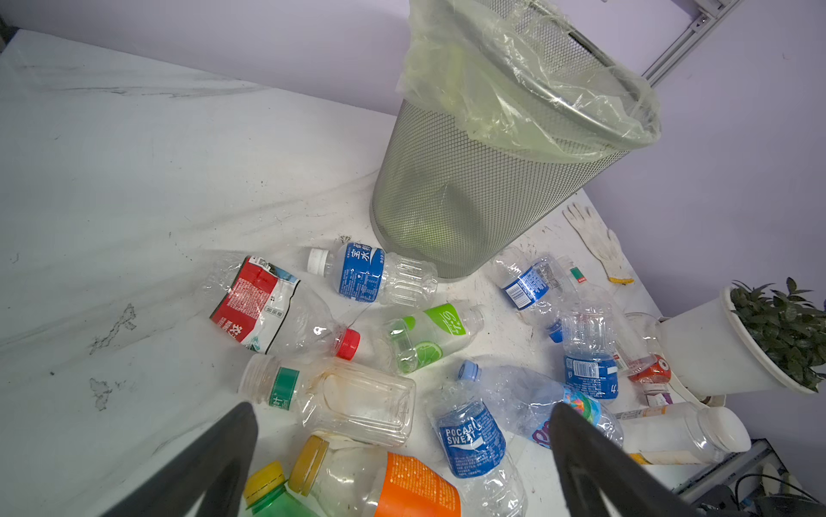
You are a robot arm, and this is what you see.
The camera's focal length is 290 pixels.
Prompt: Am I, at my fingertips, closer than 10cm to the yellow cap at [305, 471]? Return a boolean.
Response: False

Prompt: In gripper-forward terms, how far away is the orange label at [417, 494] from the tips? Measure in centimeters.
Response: 7.9

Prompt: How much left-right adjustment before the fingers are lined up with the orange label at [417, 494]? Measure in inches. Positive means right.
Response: 0.5

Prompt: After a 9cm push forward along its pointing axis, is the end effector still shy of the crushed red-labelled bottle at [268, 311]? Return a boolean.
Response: True

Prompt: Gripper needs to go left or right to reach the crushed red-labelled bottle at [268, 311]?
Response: left

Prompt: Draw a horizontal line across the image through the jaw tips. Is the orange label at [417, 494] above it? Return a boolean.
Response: False

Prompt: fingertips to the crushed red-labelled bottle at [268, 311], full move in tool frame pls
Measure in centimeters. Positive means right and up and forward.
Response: -13.9, -9.8, 18.7

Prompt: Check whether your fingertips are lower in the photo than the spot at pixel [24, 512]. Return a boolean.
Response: False

